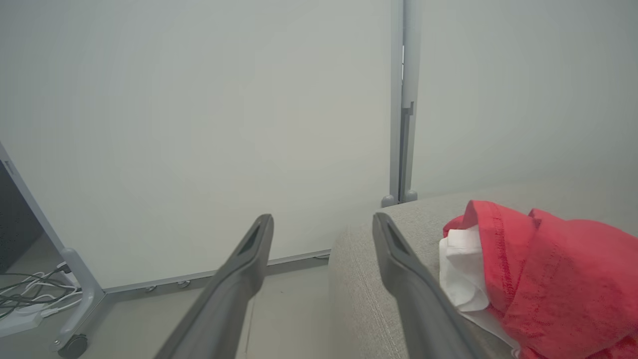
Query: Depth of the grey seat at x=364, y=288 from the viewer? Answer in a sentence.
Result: The grey seat at x=364, y=288 lies at roughly 12.6 in from the camera.
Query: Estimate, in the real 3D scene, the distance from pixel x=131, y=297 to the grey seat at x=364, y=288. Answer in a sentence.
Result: Taking depth into account, pixel x=131, y=297 and the grey seat at x=364, y=288 are 34.8 in apart.
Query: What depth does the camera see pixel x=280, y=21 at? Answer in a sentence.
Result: The range from the camera to pixel x=280, y=21 is 21.0 in.
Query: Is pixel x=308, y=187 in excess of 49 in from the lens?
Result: No.
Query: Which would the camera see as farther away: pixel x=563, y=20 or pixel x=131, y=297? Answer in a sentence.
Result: In this photo, of pixel x=563, y=20 and pixel x=131, y=297, the more distant one is pixel x=131, y=297.
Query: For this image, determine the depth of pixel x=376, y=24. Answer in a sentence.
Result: Looking through the camera, pixel x=376, y=24 is about 22.2 in away.
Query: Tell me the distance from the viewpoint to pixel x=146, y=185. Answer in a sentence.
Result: Relative to the camera, pixel x=146, y=185 sits at a depth of 25.0 in.
